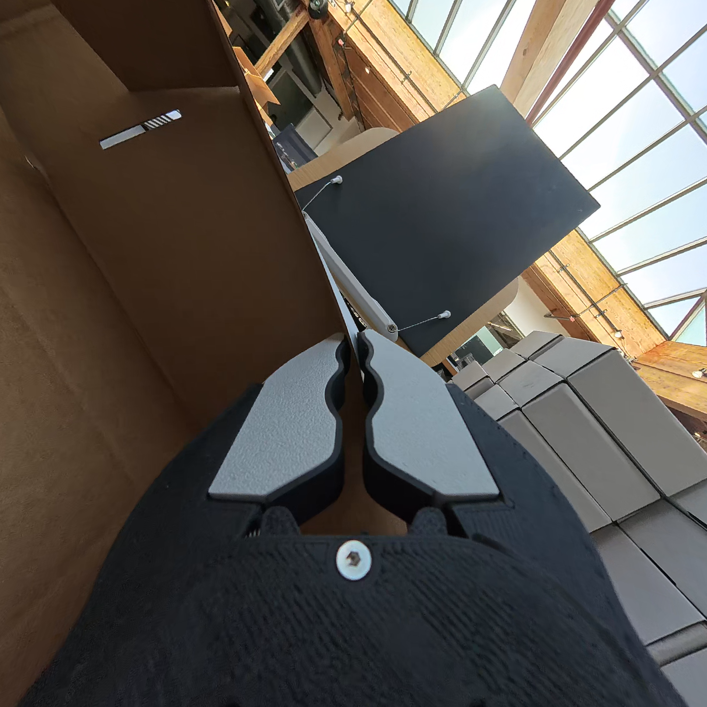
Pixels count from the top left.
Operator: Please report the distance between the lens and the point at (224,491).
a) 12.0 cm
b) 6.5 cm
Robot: b
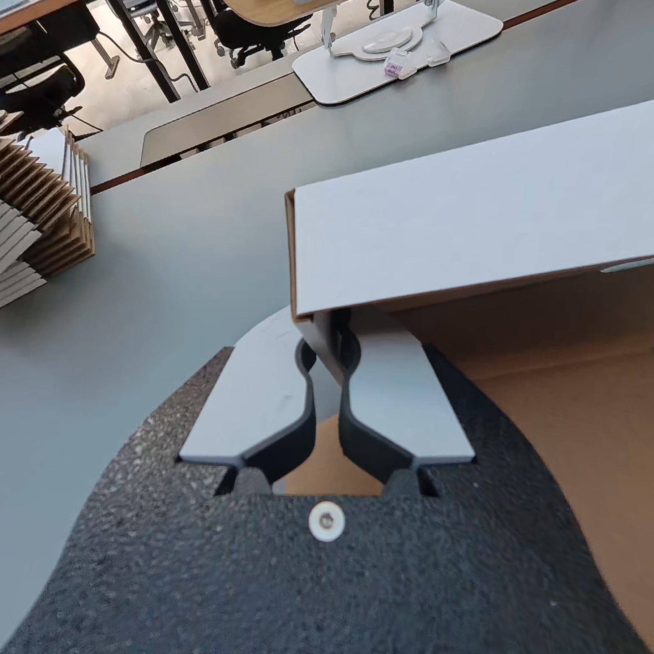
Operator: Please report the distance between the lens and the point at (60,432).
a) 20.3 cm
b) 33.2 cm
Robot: a
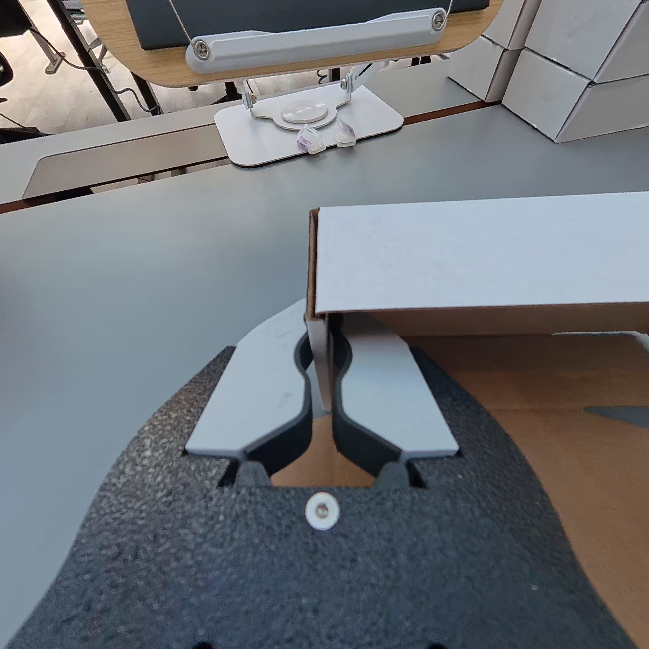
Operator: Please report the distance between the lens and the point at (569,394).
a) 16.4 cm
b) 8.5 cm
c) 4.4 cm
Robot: a
